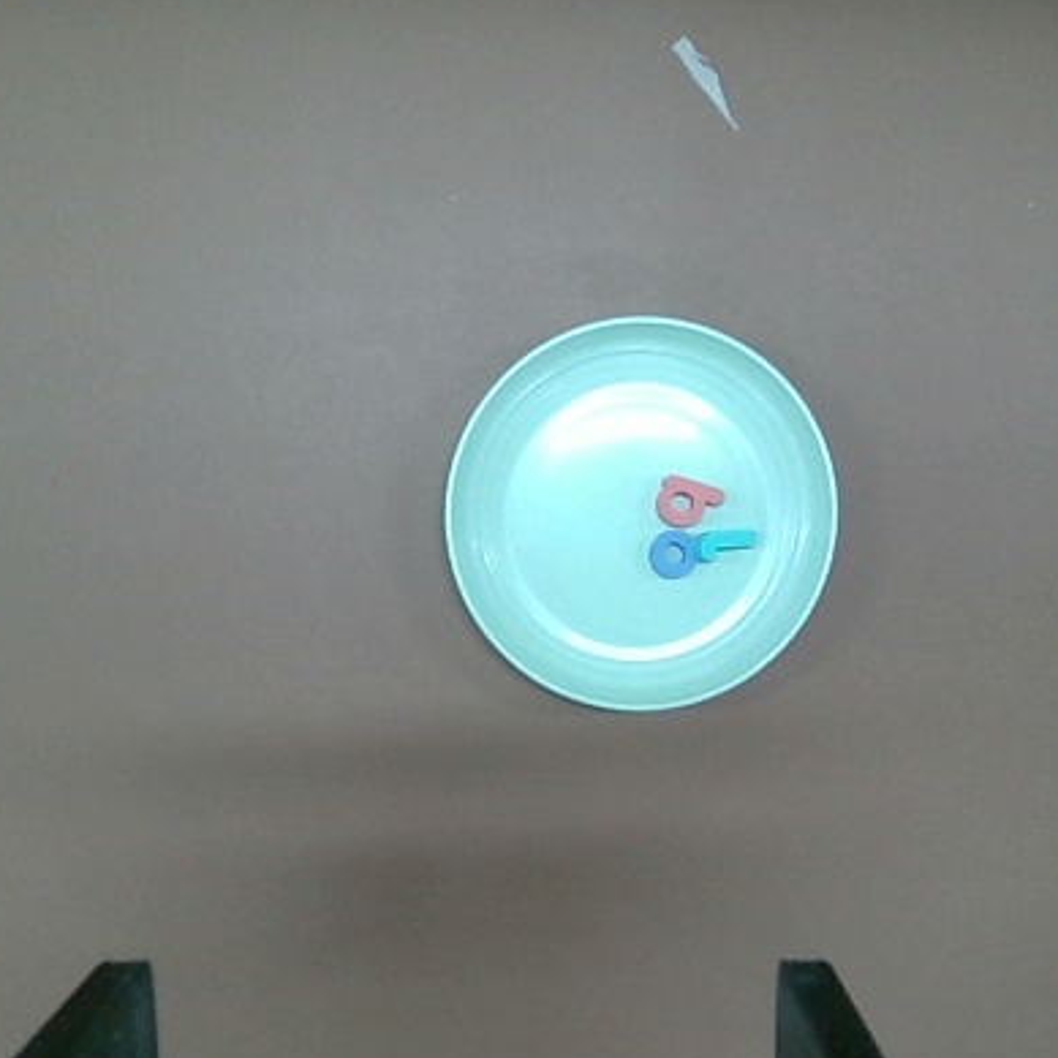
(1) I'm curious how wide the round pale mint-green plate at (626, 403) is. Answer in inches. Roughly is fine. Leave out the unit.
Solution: 8
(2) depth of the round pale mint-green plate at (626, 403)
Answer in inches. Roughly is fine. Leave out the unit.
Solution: 21
